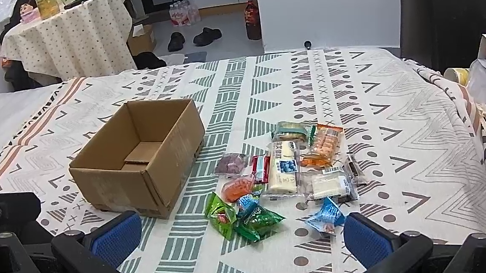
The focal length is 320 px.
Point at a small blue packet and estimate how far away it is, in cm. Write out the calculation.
Position in the image: (327, 214)
Edge pixels: (316, 230), (338, 207)
Size in the image = √((338 − 316)² + (230 − 207)²) = 32 px
Actual size ≈ 4.2 cm
Depth = focal length × actual size ÷ size in the image = 320 × 4.2 ÷ 32 = 42.0 cm
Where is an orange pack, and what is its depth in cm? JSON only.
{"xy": [324, 144], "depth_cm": 51.6}
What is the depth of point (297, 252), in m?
0.384
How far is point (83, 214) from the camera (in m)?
0.493
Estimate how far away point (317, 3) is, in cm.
161.8
